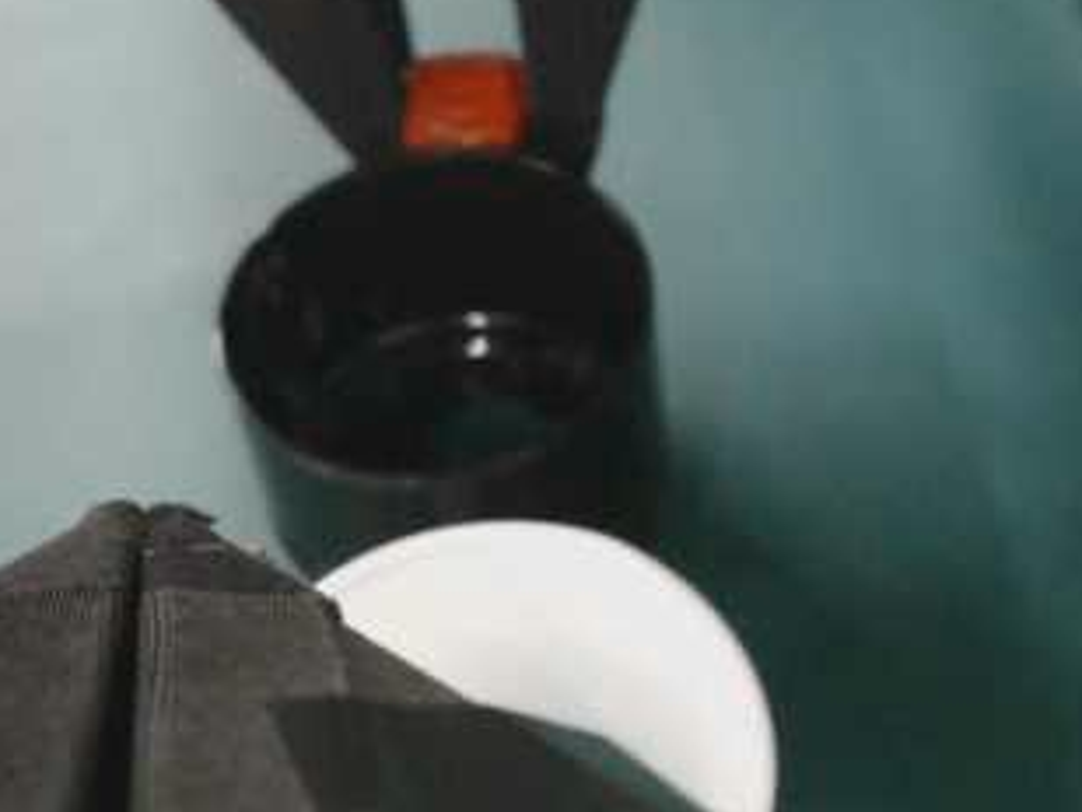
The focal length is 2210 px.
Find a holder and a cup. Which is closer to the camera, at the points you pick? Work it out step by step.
Holder: pixel (439, 358), depth ≈ 40.4 cm
Cup: pixel (597, 673), depth ≈ 33.1 cm
Depths: 33.1 < 40.4
Answer: cup
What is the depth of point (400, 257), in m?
0.392
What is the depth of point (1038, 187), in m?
0.435
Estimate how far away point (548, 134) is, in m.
0.376
